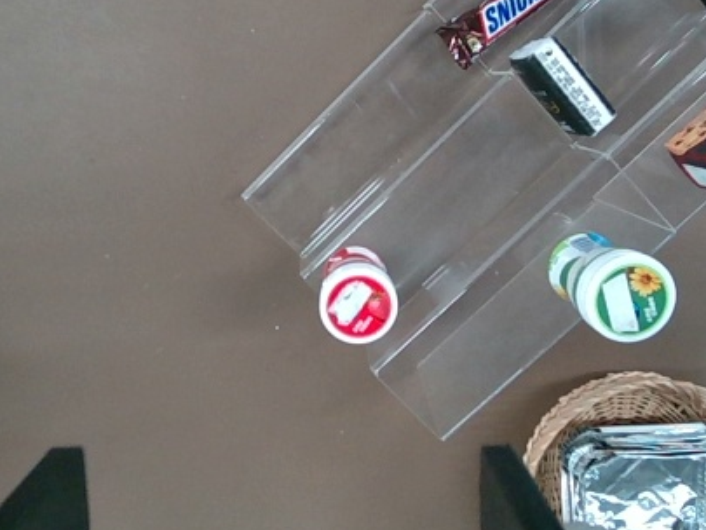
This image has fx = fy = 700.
<question>Find the stand and give the pixel.</question>
<answer><548, 150></answer>
<question>Please tell me the depth of the spot at <49, 311> as seen from the camera. Reply in plain English.</question>
<answer>Roughly 64.0 centimetres from the viewpoint.</answer>
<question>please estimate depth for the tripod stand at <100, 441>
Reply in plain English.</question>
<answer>I don't see any tripod stand in this image.</answer>
